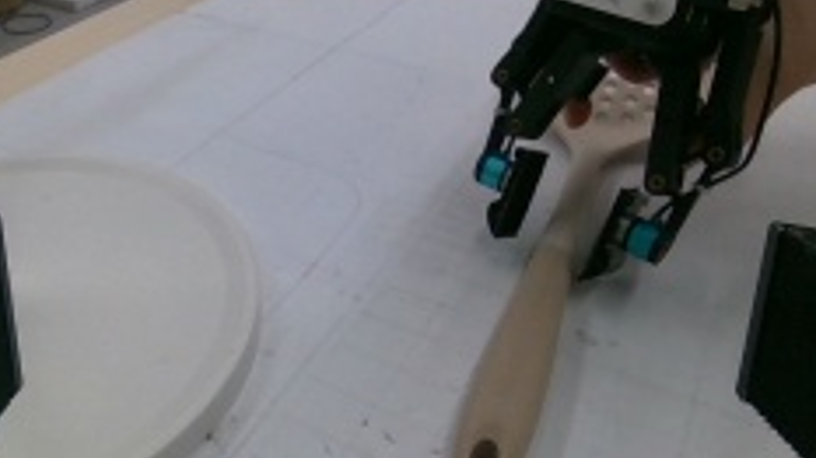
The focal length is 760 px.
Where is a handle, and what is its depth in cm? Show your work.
Pixel: (516, 368)
Endpoints: (482, 360), (548, 382)
Apparent size = √((548 - 482)² + (382 - 360)²) = 70 px
Physical size ≈ 2.3 cm
Distance from the camera = focal length · physical size / apparent size = 760 · 2.3 / 70 = 25.0 cm
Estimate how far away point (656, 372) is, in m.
0.28
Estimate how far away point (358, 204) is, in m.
0.36
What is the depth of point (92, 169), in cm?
36.8
